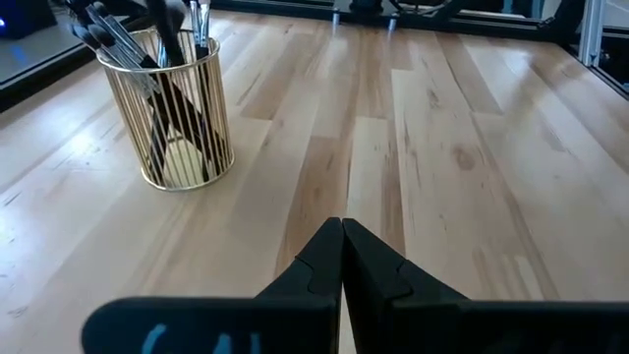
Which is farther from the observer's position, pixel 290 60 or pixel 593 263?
pixel 290 60

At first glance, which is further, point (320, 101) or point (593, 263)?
point (320, 101)

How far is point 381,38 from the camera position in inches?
21.92

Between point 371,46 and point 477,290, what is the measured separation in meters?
0.43

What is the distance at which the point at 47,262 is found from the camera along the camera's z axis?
0.20 meters

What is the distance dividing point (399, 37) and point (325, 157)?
1.257ft

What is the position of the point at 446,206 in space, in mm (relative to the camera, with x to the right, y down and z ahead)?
(105, 21, 257)

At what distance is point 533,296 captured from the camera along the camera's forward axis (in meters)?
0.20

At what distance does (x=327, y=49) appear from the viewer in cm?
50.3

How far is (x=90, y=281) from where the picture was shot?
0.19m

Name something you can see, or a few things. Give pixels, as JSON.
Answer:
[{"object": "round gold wire cup", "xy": [177, 112]}]

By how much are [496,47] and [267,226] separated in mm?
546

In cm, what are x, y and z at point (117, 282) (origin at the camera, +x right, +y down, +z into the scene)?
(-12.2, 6.2, 19.3)

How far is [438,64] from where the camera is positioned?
48.4 cm

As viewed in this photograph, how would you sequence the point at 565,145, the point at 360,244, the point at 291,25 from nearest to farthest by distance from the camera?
the point at 360,244
the point at 565,145
the point at 291,25

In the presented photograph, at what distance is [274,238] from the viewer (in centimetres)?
22.4

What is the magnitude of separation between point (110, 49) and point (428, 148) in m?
0.27

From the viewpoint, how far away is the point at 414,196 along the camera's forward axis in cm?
26.4
